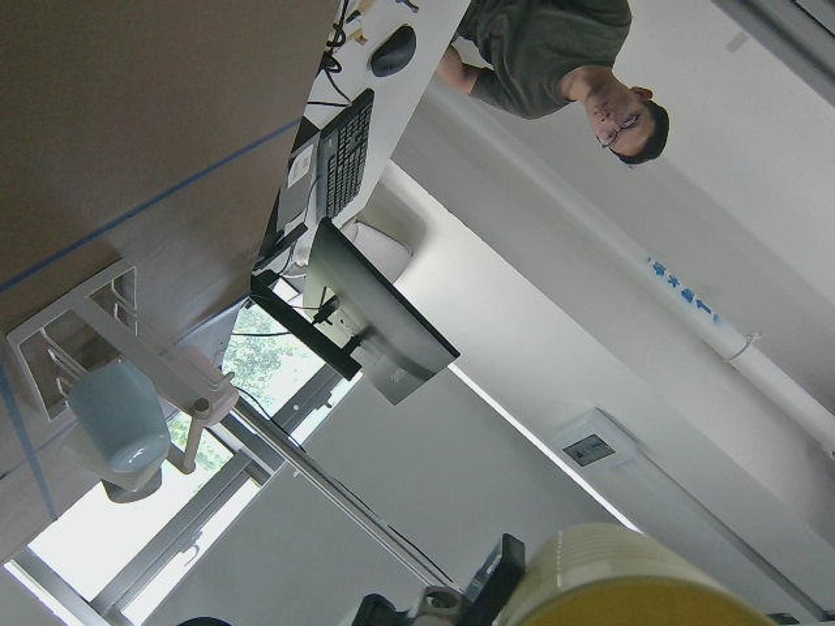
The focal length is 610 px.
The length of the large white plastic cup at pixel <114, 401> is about 10.0 cm.
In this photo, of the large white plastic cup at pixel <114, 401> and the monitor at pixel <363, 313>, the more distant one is the monitor.
